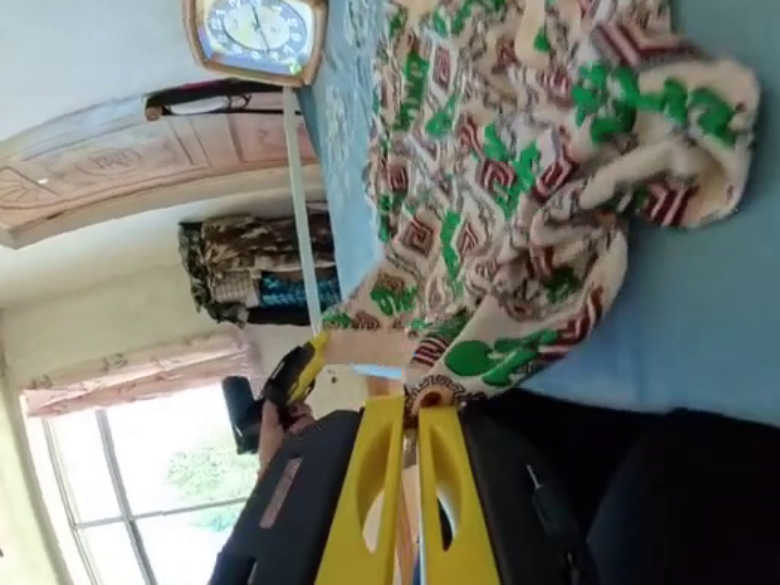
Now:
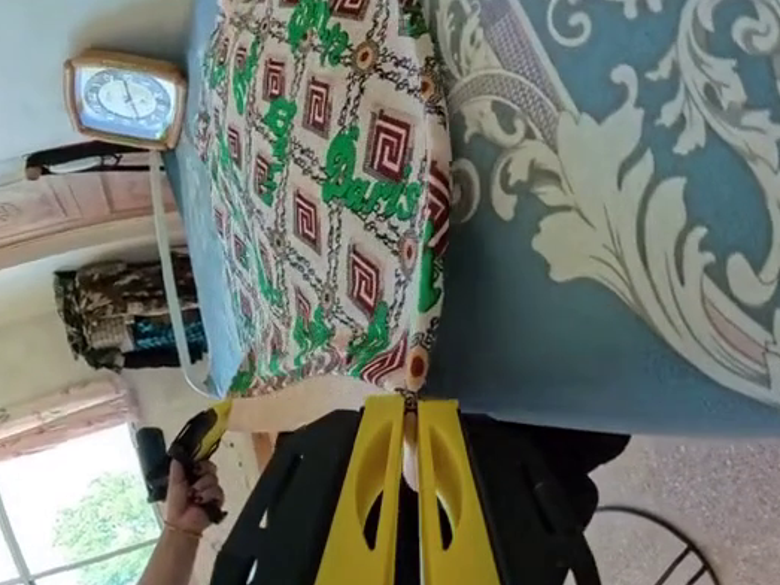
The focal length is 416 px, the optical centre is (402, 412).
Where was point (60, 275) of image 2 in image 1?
[185, 226]
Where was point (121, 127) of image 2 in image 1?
[250, 61]
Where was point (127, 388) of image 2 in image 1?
[249, 343]
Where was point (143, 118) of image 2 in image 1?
[275, 50]
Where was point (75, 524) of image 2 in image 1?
[186, 466]
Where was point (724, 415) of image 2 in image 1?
moved
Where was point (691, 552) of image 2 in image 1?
out of view
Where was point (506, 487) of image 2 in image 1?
on the gripper
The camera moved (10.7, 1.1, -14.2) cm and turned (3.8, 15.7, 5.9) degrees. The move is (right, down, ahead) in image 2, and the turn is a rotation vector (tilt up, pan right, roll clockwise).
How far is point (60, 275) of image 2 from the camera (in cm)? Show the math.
In image 1: (185, 226)
Lens distortion: too large to triangulate
Estimated depth ~ 176.5 cm
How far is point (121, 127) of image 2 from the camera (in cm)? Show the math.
In image 1: (250, 61)
Lens distortion: too large to triangulate
Estimated depth ~ 84.7 cm
